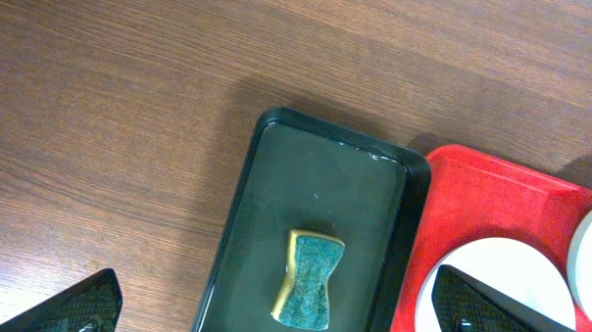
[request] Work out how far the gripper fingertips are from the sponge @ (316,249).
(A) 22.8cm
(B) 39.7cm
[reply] A
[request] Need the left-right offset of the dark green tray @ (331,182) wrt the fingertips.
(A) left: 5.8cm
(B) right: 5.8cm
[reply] B
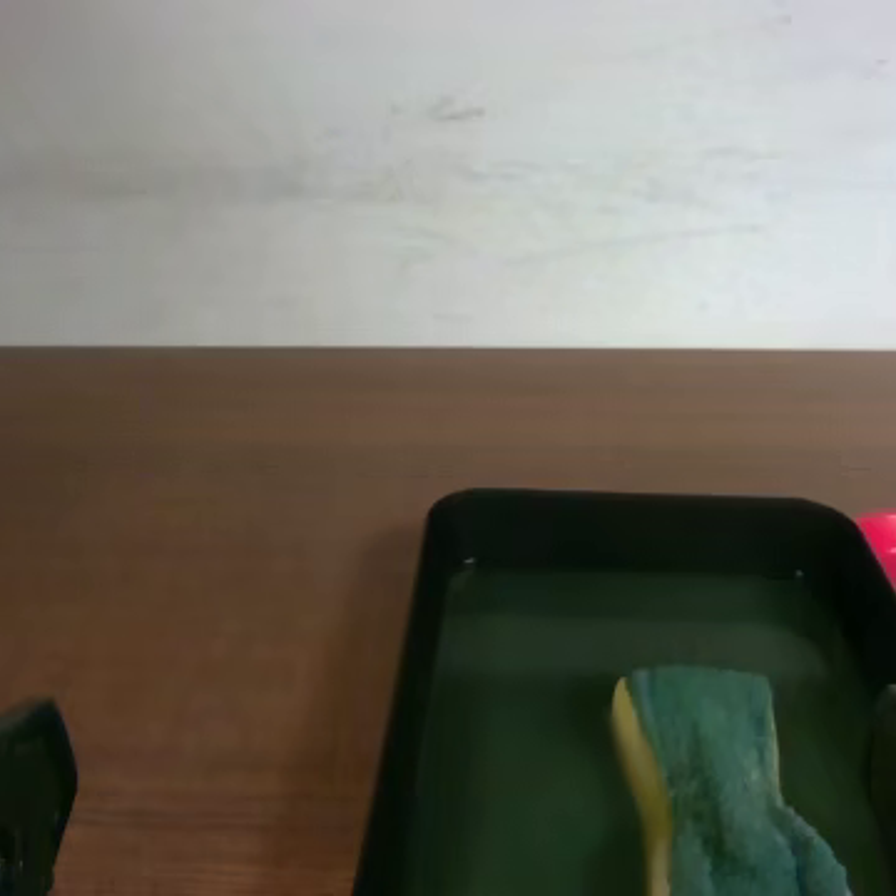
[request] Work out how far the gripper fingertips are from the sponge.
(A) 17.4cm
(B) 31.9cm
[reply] A
